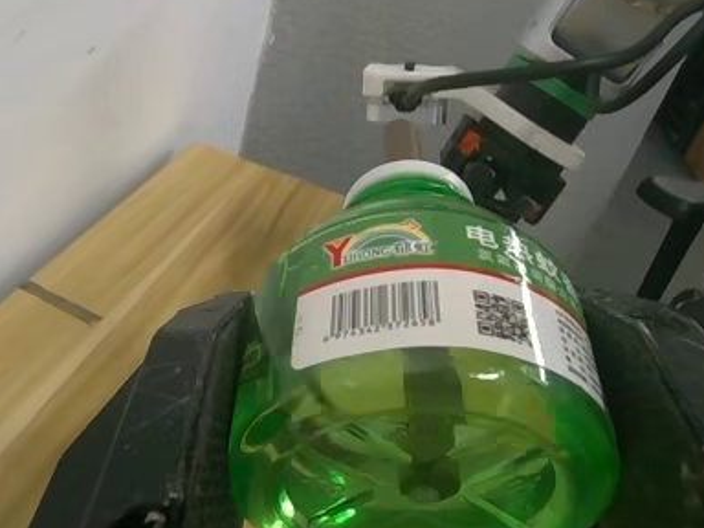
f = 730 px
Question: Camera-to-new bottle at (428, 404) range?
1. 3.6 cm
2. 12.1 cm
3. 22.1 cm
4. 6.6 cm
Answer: 4. 6.6 cm

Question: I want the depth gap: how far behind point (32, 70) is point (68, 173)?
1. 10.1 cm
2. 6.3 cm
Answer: 2. 6.3 cm

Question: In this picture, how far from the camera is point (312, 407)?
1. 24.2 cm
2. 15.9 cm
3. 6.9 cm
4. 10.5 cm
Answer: 3. 6.9 cm

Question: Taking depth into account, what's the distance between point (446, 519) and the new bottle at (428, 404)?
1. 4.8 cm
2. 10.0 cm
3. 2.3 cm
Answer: 3. 2.3 cm

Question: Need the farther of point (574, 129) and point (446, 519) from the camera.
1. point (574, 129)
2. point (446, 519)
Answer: 1. point (574, 129)

